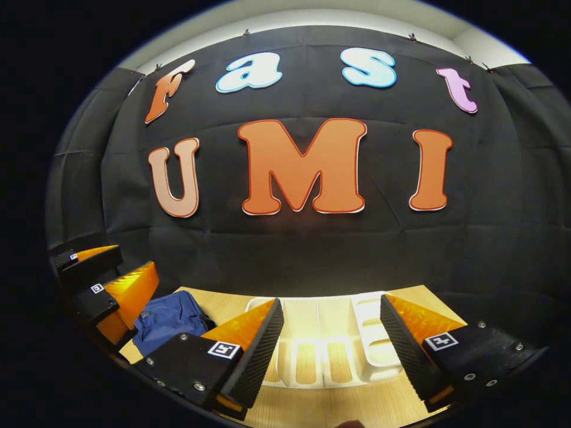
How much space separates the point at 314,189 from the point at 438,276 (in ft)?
2.048

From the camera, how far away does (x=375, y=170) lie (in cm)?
46.4

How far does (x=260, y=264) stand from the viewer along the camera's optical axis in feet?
2.037

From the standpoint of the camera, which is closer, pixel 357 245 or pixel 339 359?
pixel 339 359

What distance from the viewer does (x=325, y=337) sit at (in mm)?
401

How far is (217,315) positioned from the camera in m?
0.564

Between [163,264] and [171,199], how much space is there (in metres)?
0.339

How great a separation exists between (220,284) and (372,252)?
0.587 metres

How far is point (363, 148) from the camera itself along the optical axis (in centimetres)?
45.1

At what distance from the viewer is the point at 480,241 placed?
446mm

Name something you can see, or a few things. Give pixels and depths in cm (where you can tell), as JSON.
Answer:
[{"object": "schoolbag", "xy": [169, 321]}, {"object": "bookshelf", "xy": [330, 356], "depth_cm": 34.2}]

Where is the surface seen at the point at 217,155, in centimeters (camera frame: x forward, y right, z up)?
(52.4, -21.0, 19.6)

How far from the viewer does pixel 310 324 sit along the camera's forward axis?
0.401m

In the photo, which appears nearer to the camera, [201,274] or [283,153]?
[283,153]

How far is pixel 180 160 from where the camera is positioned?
1.788 feet

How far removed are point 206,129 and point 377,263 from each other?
74.9 cm

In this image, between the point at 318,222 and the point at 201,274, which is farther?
the point at 201,274

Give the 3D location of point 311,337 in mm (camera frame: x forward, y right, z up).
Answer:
(405, 51, -376)
